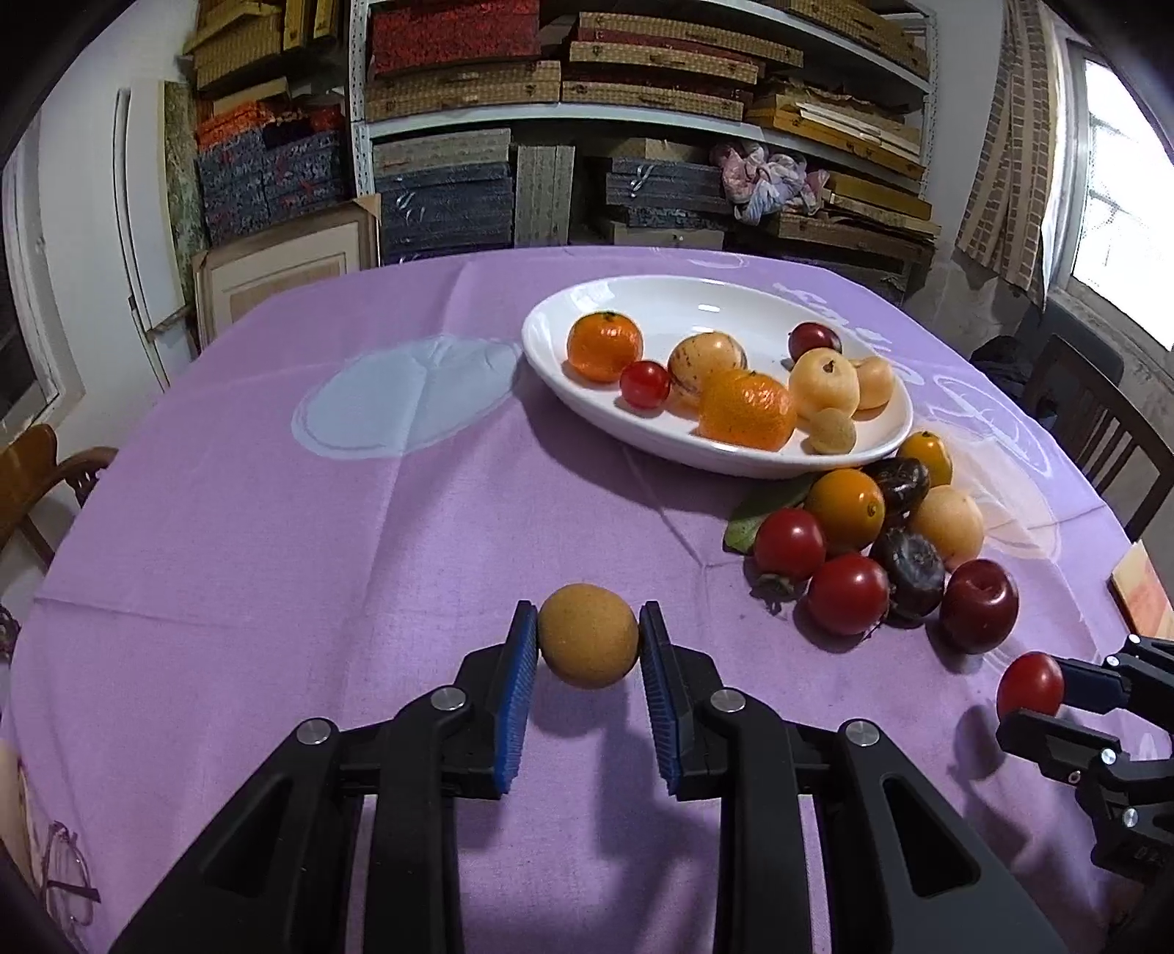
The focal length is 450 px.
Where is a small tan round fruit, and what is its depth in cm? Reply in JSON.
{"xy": [588, 635], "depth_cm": 10.8}
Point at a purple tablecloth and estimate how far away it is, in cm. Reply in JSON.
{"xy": [294, 551], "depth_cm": 17.8}
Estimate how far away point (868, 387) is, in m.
0.240
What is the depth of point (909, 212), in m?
1.036
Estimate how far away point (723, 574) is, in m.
0.178
